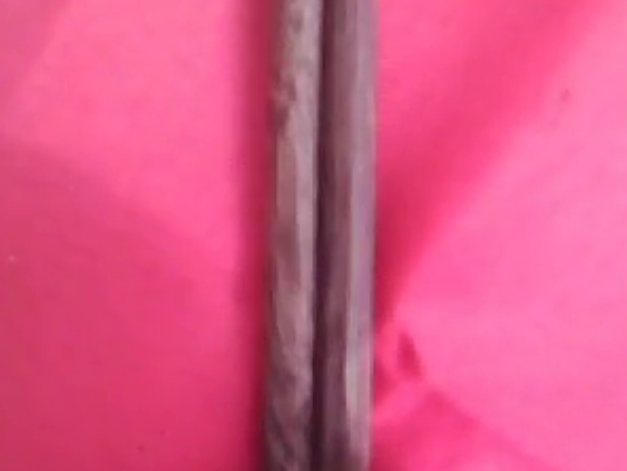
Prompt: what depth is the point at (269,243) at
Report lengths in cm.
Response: ~11.6cm

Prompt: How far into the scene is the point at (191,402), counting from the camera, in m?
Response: ~0.118m

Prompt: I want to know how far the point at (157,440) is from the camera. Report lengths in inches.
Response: ~4.7in

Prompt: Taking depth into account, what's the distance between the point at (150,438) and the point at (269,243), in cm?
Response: ~2.6cm

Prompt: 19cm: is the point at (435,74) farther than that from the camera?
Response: no

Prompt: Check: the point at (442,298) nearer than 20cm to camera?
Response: yes

